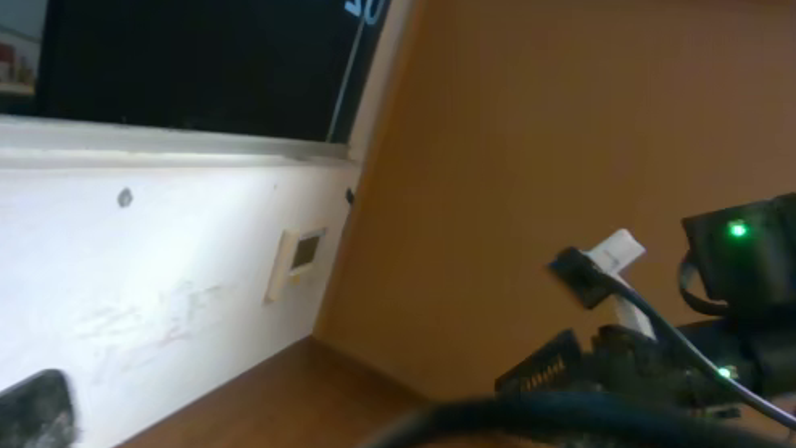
> How far forward is the green light at (738, 228), measured from the fingertips along where the gripper points? Roughly is fine.
222 mm.
> Sideways adjustment for the green light at (738, 228)? Roughly is fine.
262 mm right.
